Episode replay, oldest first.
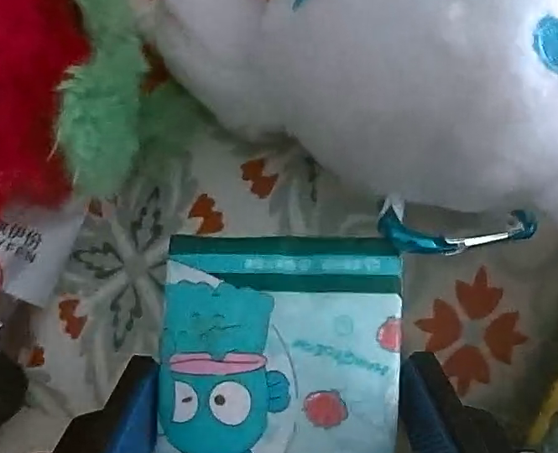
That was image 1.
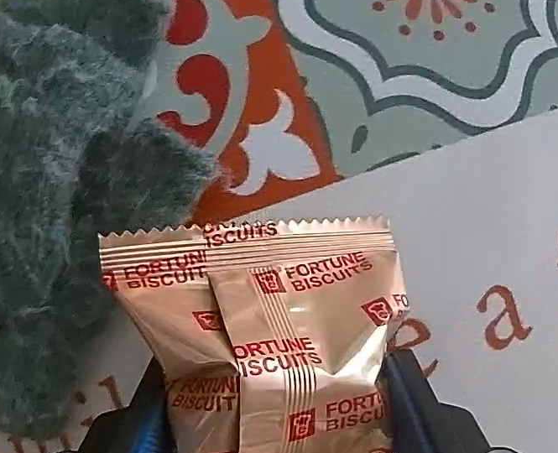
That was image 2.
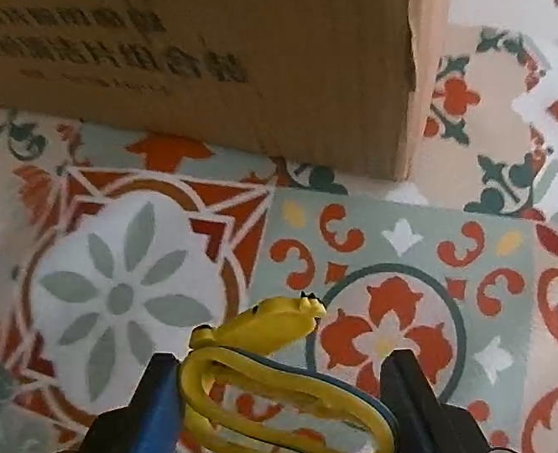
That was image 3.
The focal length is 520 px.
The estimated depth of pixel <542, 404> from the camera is 14.0cm.
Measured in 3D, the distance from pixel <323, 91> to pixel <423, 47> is 3.2cm.
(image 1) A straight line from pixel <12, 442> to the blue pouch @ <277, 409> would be 9.5cm long.
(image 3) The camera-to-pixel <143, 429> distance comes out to 8.8cm.
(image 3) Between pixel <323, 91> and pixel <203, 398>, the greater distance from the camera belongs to pixel <323, 91>.
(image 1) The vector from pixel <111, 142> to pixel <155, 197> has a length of 4.2cm.
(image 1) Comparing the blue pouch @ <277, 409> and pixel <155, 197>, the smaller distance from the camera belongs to the blue pouch @ <277, 409>.
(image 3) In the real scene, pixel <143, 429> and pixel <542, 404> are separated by 12.0cm, point to point.
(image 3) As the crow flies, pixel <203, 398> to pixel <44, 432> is 8.9cm.
